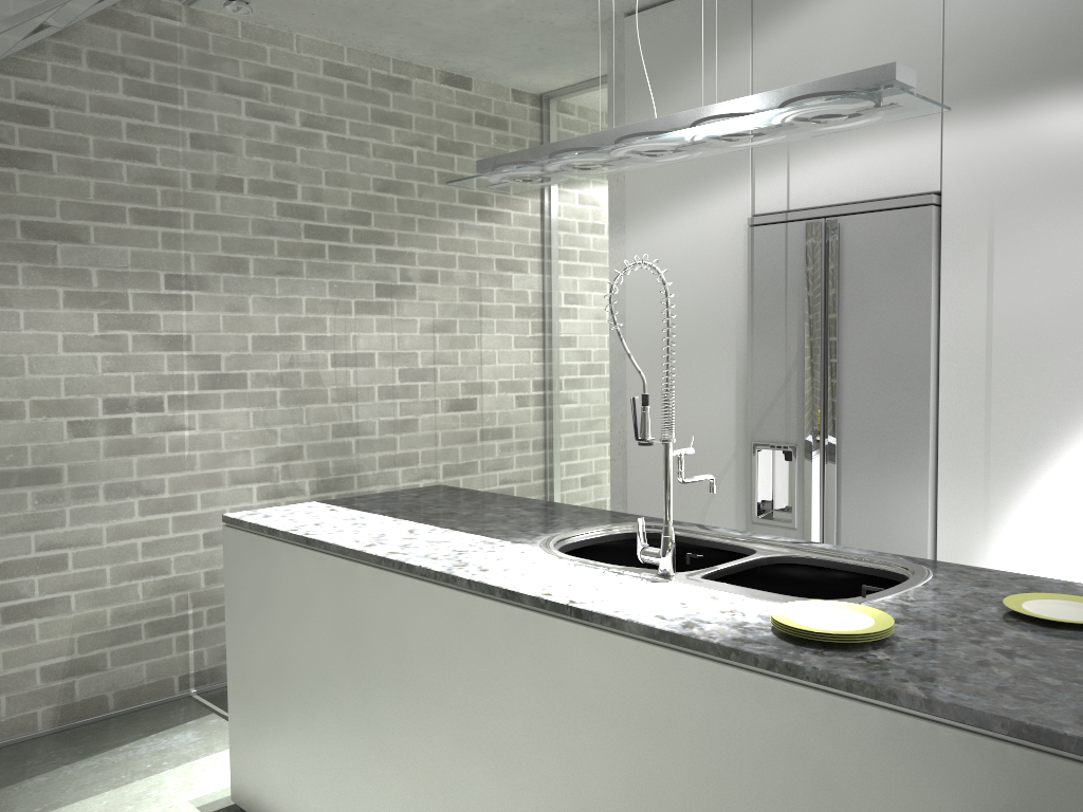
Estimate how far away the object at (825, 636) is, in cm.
171.7
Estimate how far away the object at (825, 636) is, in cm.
171.7
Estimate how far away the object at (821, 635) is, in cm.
171.6
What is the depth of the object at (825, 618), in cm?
171.6
